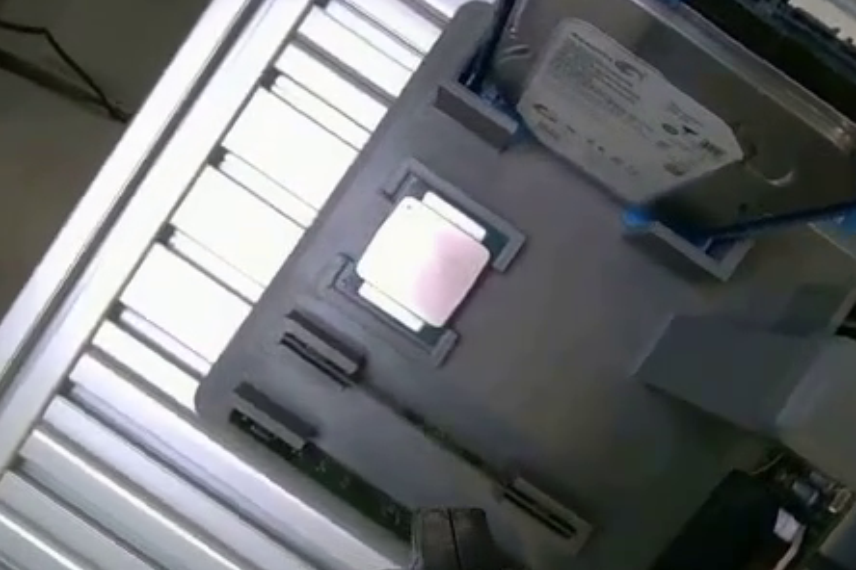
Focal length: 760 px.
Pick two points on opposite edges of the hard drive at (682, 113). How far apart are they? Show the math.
Actual size: about 9.9 cm
Edges: (510, 13), (838, 205)
Size in the image = sqrt((838 - 510)^2 + (205 - 13)^2) = 380 px
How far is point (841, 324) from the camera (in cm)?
27.1
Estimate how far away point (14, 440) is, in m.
0.326
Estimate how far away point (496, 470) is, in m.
0.309
